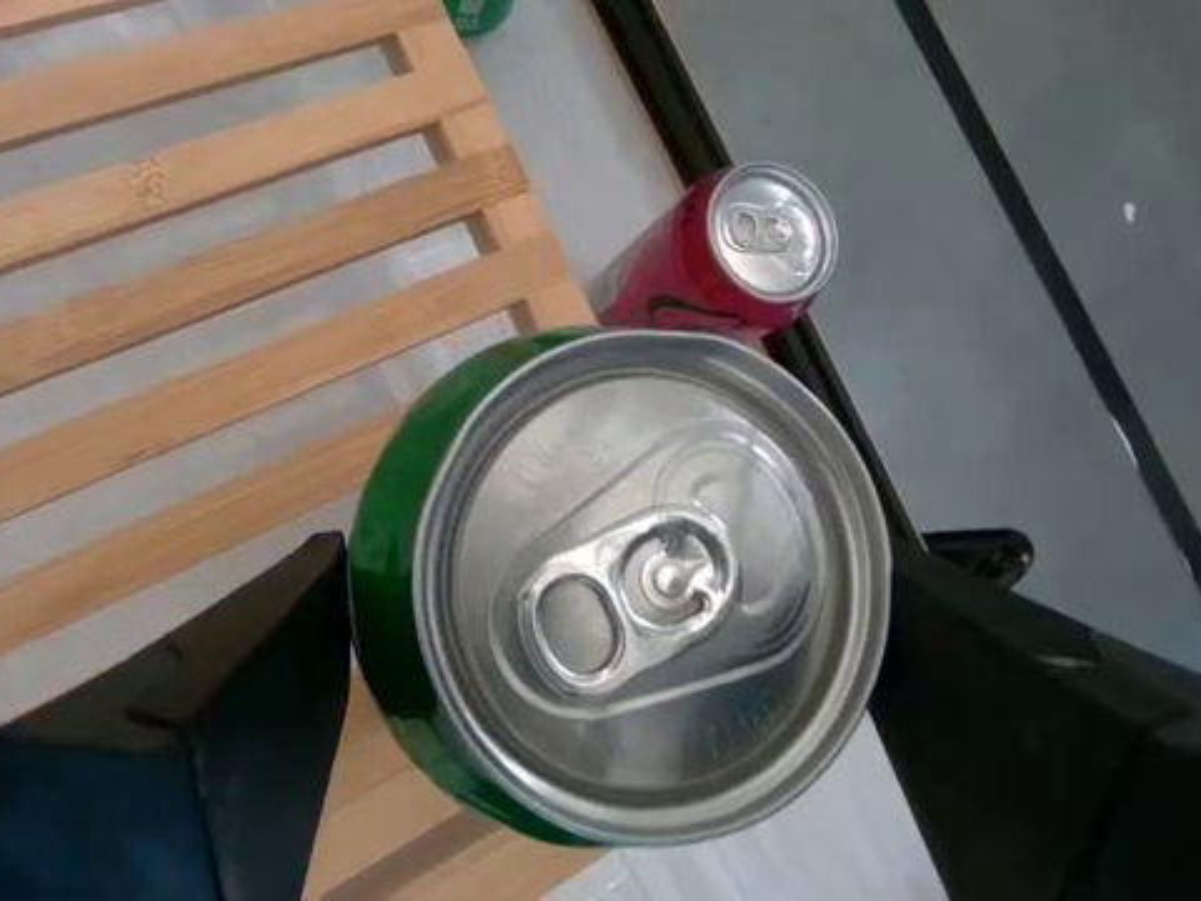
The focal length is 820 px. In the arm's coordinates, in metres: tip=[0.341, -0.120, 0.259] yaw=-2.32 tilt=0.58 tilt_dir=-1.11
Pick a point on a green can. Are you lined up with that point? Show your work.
Green can: pixel (634, 601)
Where the gripper would land: (607, 589)
Gap right in the image: about -0.004 m
Gap up in the image: about -0.001 m
Image right, in the arm's axes = (cos(yaw), sin(yaw)) = (cos(-2.32), sin(-2.32)) = (-0.681, -0.732)
Image up, in the arm's axes = (-sin(yaw), cos(yaw)) = (0.732, -0.681)
Move = gap right * image right + gap up * image up = -0.004 * (-0.681, -0.732) + (-0.001) * (0.732, -0.681) = (0.002, 0.004) m
New position = tip + move = (0.341, -0.120) + (0.002, 0.004) = (0.343, -0.116) m
Length of the move = sqrt(0.002^2 + 0.004^2) = 0.004 m
Lined up (within 0.02 m)? 0.004 < 0.02, so yes
